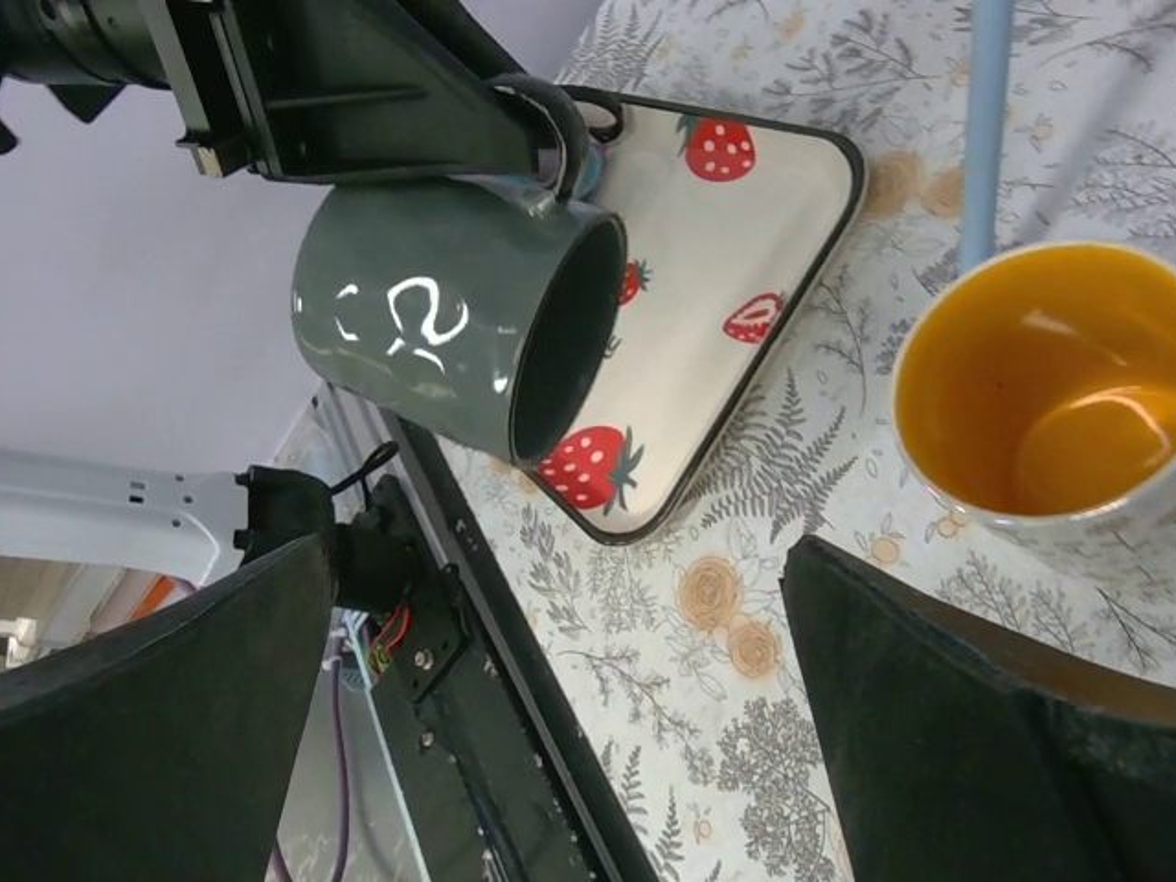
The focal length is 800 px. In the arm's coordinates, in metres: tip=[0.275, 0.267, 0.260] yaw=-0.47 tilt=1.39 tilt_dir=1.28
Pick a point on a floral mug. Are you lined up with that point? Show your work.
Floral mug: pixel (1062, 395)
Spot straight below the gripper: (1016, 691)
Offset right in the picture ≈ 0.049 m
Offset up in the picture ≈ 0.104 m
Picture right, in the arm's axes = (cos(yaw), sin(yaw)) = (cos(-0.47), sin(-0.47)) = (0.892, -0.453)
Picture up, in the arm's axes = (-sin(yaw), cos(yaw)) = (0.453, 0.892)
Move = offset right · picture right + offset up · picture up = 0.049 · (0.892, -0.453) + 0.104 · (0.453, 0.892) = (0.091, 0.071) m
New position = tip + move = (0.275, 0.267) + (0.091, 0.071) = (0.366, 0.338) m
Distance to move = √(0.091² + 0.071²) = 0.115 m
Lined up (within 0.02 m)? 0.115 ≥ 0.02, so no
